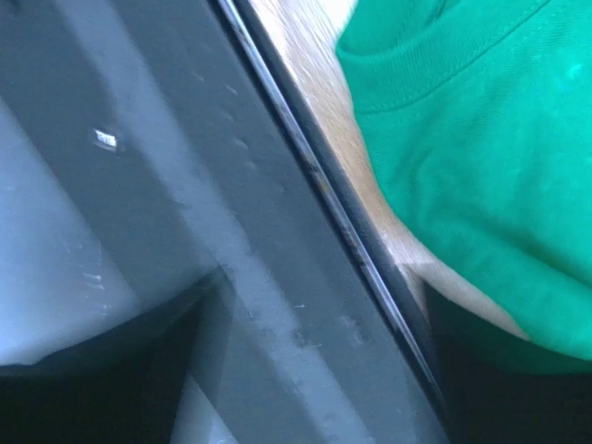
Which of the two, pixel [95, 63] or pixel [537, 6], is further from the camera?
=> pixel [95, 63]
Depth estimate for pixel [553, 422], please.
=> approximately 5 centimetres
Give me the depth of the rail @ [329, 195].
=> approximately 18 centimetres
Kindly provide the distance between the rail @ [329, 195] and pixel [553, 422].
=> approximately 14 centimetres
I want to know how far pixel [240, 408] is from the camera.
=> approximately 25 centimetres
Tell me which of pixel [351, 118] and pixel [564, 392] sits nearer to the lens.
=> pixel [564, 392]
